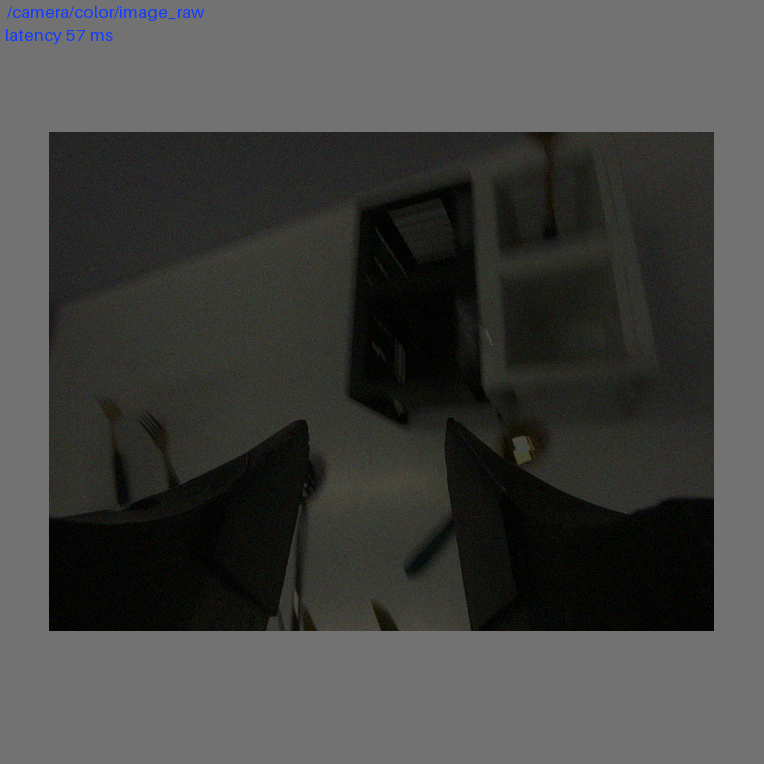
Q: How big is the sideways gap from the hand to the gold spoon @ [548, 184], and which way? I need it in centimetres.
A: 13.0 right
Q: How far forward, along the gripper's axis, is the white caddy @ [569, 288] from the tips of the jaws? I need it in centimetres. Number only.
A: 17.0
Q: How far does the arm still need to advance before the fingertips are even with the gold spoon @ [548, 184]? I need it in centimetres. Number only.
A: 24.7
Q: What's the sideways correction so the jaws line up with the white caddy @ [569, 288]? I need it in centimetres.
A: 13.9 right
